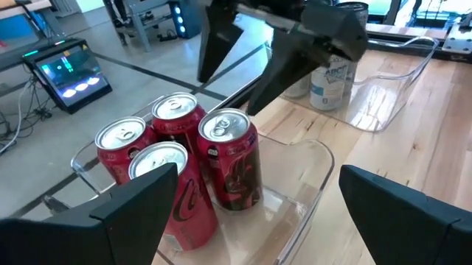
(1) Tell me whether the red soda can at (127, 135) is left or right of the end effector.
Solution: Left.
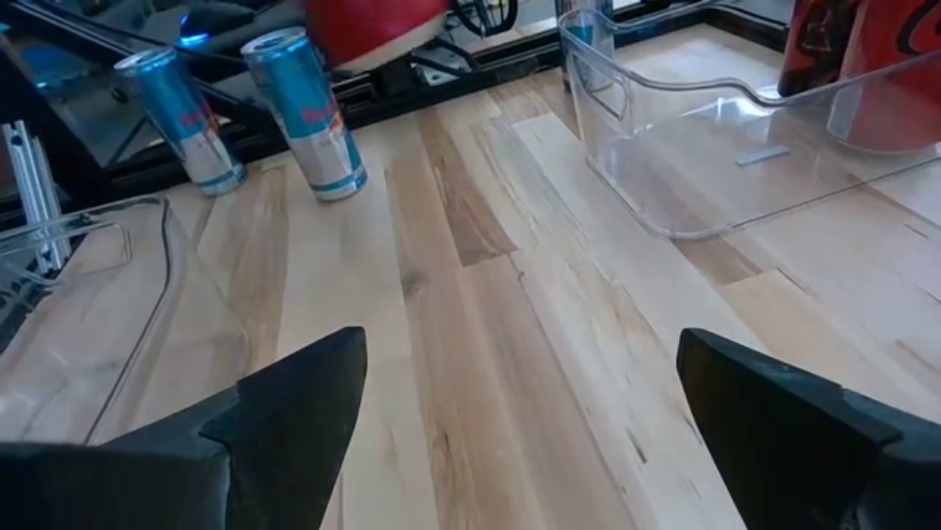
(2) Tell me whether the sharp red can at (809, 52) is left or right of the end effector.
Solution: Right.
